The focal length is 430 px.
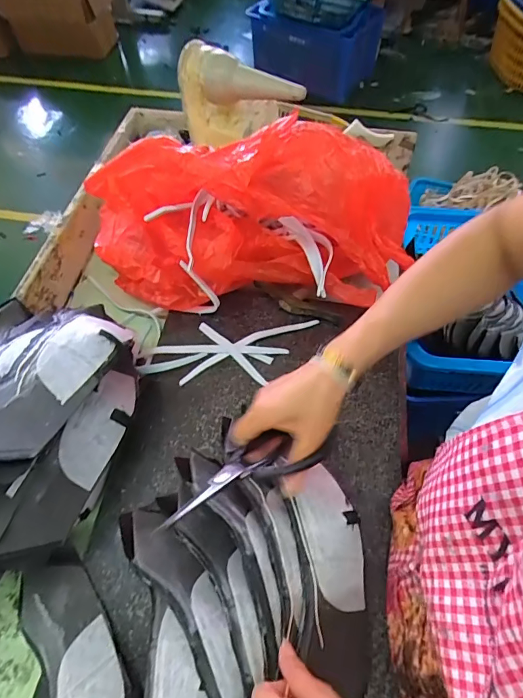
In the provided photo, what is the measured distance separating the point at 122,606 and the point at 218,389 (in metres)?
0.258

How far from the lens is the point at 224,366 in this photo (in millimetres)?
585

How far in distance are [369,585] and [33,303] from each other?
1.835 ft

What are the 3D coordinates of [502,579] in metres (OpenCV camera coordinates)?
(0.128, 0.123, 0.230)

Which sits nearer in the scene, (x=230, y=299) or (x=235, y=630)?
(x=235, y=630)

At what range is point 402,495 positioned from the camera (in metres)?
0.460

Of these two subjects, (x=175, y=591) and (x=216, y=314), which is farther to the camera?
(x=216, y=314)

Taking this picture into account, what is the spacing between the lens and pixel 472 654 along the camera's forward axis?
0.247m

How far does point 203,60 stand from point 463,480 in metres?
0.653

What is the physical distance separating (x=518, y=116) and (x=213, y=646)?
280.1 centimetres

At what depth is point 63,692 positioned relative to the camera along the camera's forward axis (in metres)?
0.385

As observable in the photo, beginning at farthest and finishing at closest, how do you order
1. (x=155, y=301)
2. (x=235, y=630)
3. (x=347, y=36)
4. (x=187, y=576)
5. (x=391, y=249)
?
1. (x=347, y=36)
2. (x=155, y=301)
3. (x=391, y=249)
4. (x=187, y=576)
5. (x=235, y=630)

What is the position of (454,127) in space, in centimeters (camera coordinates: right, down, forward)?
(93.6, -107.4, 208.8)

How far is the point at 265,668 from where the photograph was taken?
0.367 metres

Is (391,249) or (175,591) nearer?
(175,591)

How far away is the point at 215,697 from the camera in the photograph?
1.170 ft

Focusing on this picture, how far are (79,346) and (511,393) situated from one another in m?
0.382

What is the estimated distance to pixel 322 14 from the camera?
218.7 centimetres

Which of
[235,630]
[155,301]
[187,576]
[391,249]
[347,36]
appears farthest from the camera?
[347,36]

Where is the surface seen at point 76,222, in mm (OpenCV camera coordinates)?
(-298, -204, 697)

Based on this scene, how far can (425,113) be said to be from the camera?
89.31 inches

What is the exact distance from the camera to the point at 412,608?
0.360 metres

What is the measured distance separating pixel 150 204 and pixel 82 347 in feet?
0.872
